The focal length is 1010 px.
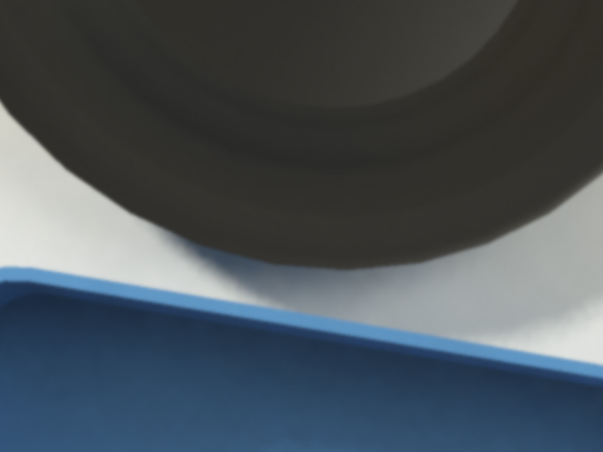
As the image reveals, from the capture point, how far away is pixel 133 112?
300 millimetres

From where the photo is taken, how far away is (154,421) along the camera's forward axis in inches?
11.80

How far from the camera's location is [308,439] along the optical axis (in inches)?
12.05

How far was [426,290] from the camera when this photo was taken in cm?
32.0

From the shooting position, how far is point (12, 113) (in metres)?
0.284

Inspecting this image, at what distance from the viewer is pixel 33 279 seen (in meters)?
0.246

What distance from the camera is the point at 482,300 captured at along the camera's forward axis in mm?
323

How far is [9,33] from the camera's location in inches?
11.47

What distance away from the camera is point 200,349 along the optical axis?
30.4 cm
